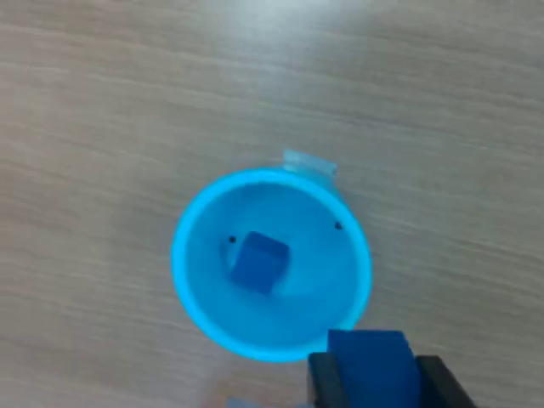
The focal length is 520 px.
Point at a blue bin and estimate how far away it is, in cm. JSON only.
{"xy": [290, 206], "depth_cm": 31.7}
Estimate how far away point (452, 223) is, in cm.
31.0
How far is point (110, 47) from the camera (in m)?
0.317
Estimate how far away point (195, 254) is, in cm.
27.7
